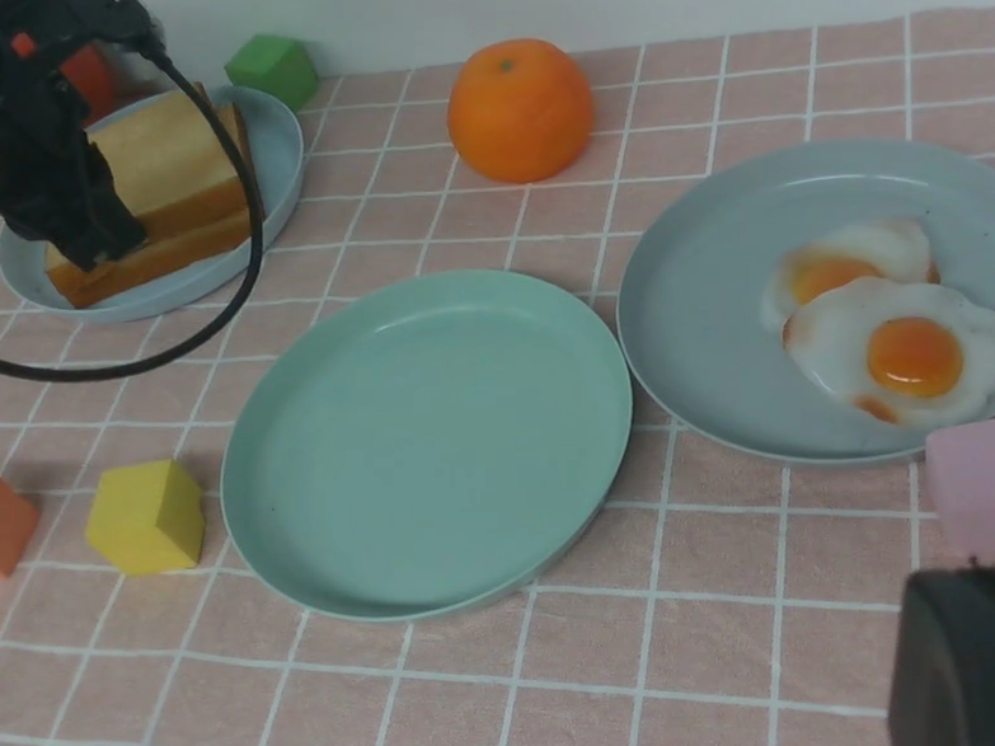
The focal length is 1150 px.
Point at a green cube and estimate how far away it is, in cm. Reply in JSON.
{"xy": [275, 67], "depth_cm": 69.3}
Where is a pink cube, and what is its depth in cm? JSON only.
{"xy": [993, 491], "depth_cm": 39.8}
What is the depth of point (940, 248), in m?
0.514
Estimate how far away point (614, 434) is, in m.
0.485
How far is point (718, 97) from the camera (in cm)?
62.1
